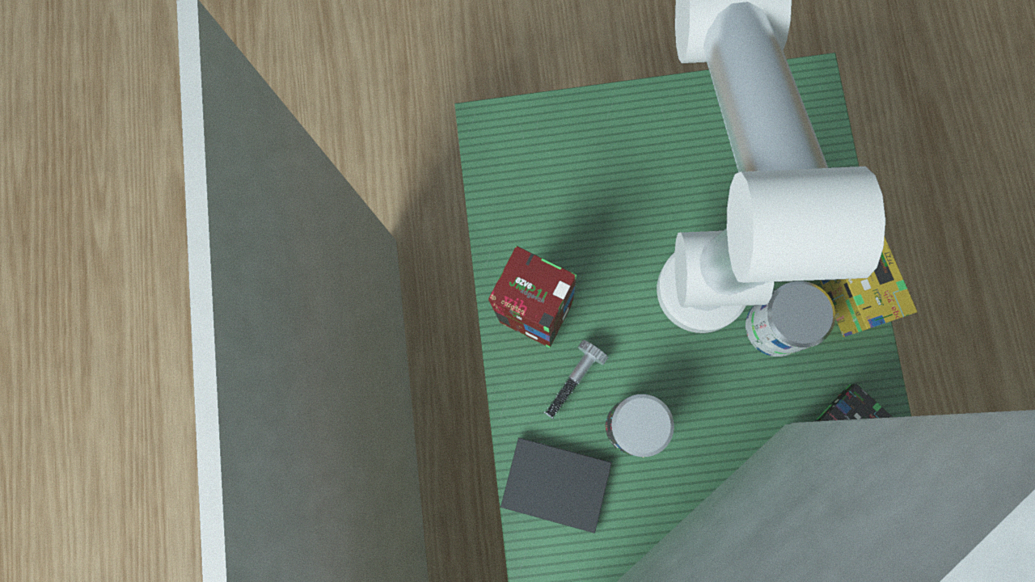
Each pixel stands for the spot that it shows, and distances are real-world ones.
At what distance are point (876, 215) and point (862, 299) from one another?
39.2 centimetres

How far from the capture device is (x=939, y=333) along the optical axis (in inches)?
64.42

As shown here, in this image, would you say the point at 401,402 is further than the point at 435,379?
No

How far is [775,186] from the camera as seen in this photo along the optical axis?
1.828 ft

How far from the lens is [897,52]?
1.749m

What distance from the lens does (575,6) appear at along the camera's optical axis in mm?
1805

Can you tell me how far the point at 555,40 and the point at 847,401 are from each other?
45.13 inches

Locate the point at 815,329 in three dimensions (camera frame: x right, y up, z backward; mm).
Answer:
(324, -42, -867)

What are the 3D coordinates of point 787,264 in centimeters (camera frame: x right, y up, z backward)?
(19.0, 1.8, -56.0)

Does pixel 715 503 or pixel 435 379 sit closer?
pixel 715 503

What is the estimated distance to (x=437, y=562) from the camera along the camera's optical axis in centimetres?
160.3

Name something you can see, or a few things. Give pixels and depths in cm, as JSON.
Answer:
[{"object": "can", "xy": [791, 319], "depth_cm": 87.0}, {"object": "box", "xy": [533, 296], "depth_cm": 82.0}]

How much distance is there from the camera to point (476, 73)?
70.38 inches

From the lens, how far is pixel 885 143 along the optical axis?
5.621 feet

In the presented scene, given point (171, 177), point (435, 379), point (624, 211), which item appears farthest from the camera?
point (171, 177)

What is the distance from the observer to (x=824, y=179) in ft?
1.831

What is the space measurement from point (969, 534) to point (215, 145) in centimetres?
68.9

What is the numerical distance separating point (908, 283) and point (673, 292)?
939mm
